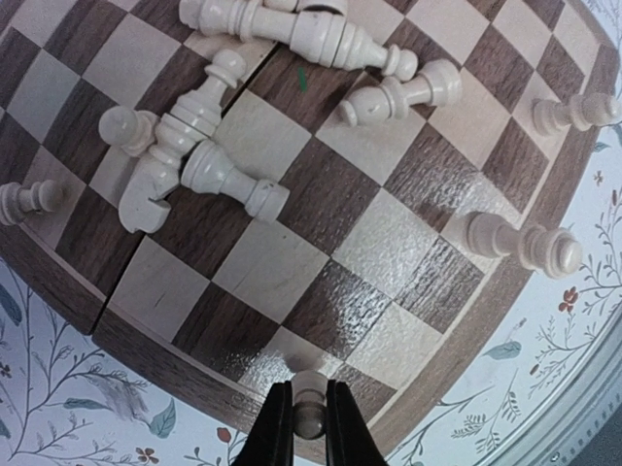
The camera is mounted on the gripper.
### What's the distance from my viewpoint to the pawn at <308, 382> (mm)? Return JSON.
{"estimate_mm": 90}

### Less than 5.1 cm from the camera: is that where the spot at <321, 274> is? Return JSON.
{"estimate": false}

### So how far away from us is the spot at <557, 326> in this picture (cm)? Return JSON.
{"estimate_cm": 16.3}

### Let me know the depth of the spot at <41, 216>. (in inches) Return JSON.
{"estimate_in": 4.0}

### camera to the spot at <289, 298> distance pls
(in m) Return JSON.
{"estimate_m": 0.115}

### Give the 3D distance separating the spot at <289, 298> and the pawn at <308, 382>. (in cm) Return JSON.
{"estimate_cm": 3.3}

